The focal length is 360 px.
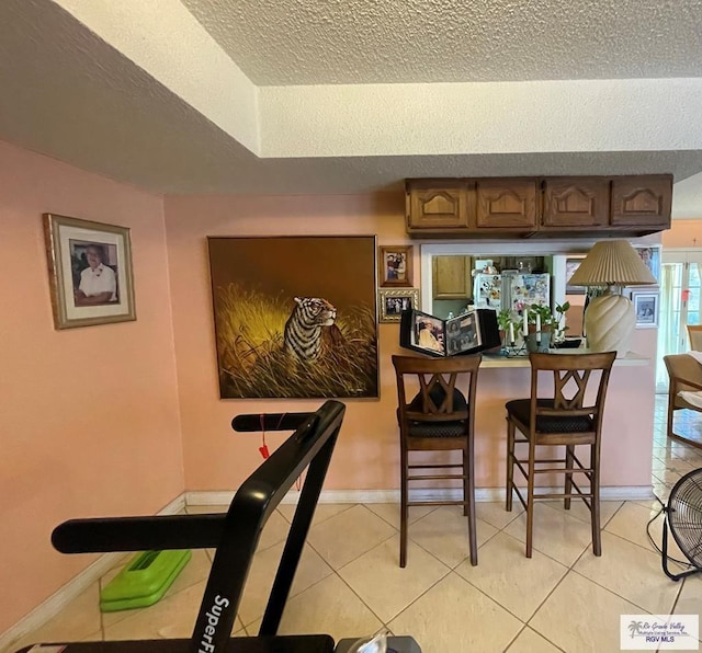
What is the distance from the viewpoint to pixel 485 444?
247 centimetres

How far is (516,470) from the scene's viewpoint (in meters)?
2.49

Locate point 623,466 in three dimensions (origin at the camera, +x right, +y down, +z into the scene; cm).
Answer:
(186, 96, 246)

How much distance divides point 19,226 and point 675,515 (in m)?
3.26

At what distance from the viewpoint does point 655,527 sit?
216 cm

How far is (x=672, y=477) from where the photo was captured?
109 inches

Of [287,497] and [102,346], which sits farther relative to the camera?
[287,497]

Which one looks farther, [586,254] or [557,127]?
[586,254]

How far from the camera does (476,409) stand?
244 cm

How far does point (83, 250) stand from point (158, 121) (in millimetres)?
884

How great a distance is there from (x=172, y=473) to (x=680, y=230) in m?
6.05

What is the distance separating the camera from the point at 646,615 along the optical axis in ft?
5.26

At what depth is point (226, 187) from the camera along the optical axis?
7.20 feet

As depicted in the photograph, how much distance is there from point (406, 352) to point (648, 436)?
175 cm

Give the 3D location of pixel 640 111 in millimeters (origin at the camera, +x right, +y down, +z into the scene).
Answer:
(1303, -971, 1620)

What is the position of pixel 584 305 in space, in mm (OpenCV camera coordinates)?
(1596, -146, 2461)

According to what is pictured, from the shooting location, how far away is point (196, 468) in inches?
101

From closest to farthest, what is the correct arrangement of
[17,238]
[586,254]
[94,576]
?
[17,238], [94,576], [586,254]

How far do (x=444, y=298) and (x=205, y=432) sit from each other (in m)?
1.90

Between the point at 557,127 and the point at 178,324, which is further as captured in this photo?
the point at 178,324

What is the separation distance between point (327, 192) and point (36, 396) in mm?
1843

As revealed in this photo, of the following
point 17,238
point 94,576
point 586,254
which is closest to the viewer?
point 17,238

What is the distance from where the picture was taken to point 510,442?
7.38 feet
